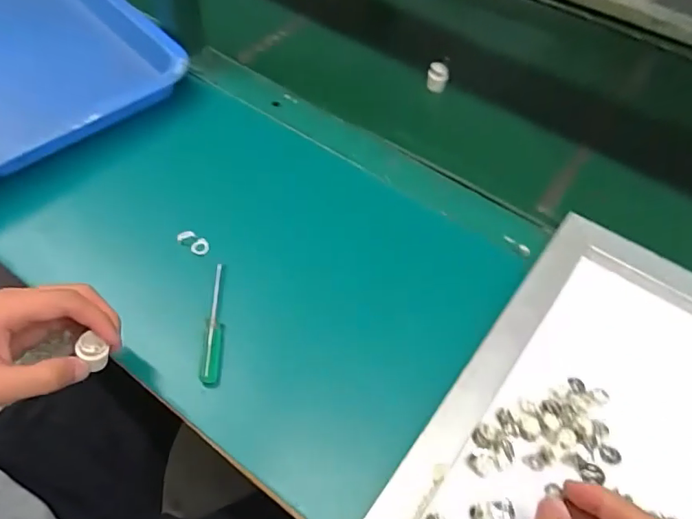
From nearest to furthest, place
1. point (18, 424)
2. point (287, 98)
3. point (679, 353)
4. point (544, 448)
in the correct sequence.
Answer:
point (544, 448), point (679, 353), point (18, 424), point (287, 98)

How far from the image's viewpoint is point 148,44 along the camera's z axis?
0.60m

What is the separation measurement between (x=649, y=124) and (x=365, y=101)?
34.3 cm

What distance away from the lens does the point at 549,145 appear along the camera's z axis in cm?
61.4

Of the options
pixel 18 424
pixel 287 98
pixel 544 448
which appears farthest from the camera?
pixel 287 98

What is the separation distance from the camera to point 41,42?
2.369 ft

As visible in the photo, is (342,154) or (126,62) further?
(126,62)

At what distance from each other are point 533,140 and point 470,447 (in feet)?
1.33

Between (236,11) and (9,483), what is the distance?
711 mm

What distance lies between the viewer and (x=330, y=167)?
0.55 m

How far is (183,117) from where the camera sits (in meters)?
0.58

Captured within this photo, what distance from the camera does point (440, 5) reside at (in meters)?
0.84

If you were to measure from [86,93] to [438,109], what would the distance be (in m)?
0.47

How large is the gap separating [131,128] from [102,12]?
0.21m

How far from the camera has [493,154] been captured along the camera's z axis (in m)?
0.62

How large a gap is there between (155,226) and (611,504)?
0.50m

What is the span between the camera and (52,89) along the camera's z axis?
0.70m

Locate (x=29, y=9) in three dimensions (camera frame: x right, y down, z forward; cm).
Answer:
(-46.3, -36.1, 73.4)

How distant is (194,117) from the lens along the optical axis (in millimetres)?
580

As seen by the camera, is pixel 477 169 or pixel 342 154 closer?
pixel 342 154

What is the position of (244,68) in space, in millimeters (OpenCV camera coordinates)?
(-128, -236, 630)

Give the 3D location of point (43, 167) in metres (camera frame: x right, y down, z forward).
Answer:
(-0.322, -0.096, 0.521)

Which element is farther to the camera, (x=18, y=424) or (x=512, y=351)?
(x=18, y=424)
